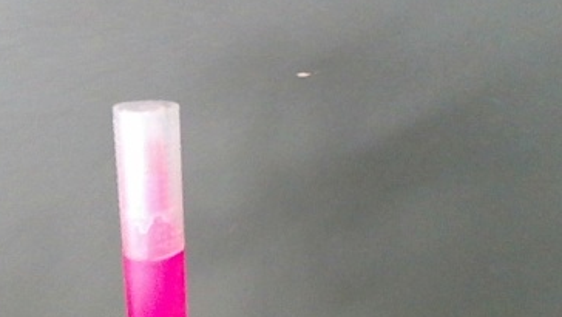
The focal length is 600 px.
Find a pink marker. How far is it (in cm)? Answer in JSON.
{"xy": [147, 127], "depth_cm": 13.4}
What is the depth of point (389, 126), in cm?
30.3
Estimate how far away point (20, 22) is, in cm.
28.3
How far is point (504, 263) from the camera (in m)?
0.32
